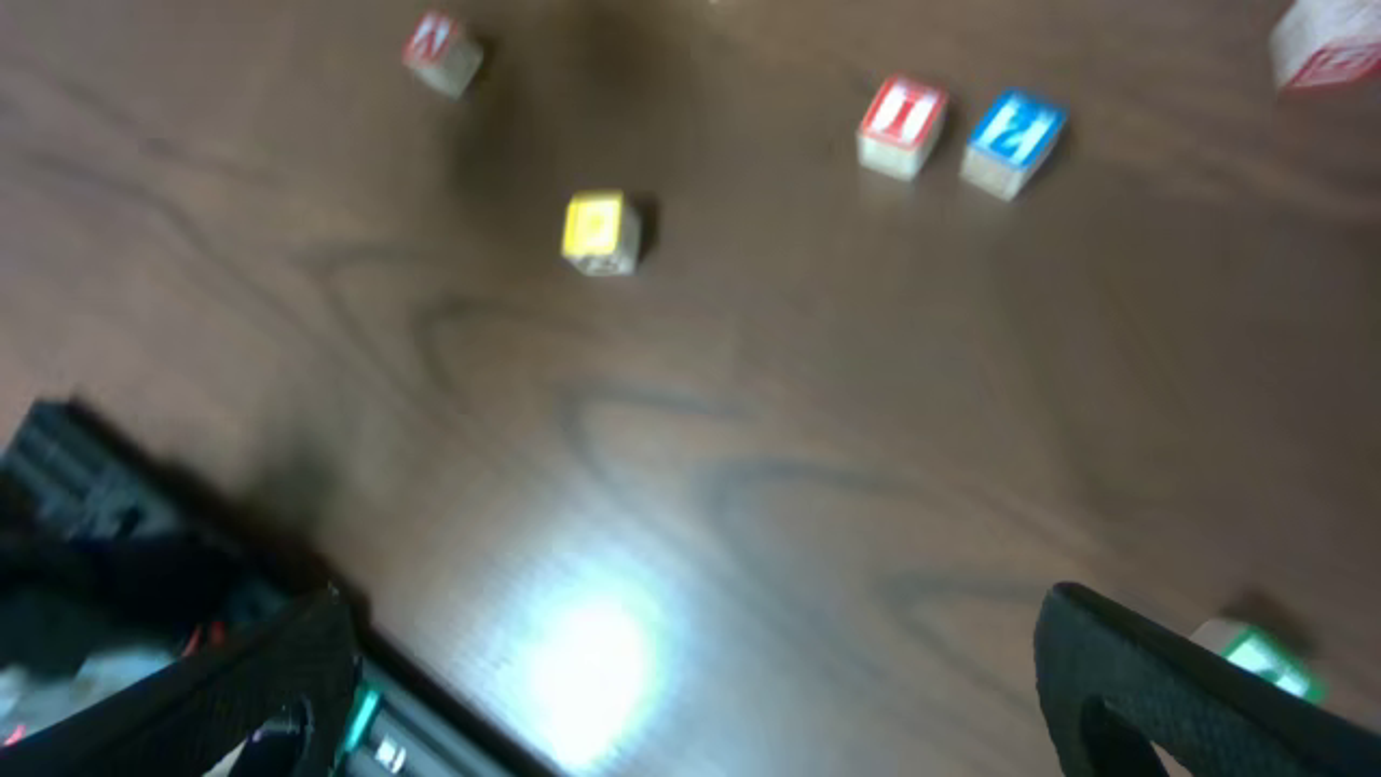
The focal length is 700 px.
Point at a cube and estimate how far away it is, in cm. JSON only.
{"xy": [600, 238], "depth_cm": 36.1}
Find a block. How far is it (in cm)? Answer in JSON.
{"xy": [1023, 121], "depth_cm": 31.2}
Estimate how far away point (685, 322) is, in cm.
37.2
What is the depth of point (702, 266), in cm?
37.6
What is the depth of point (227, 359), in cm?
45.8
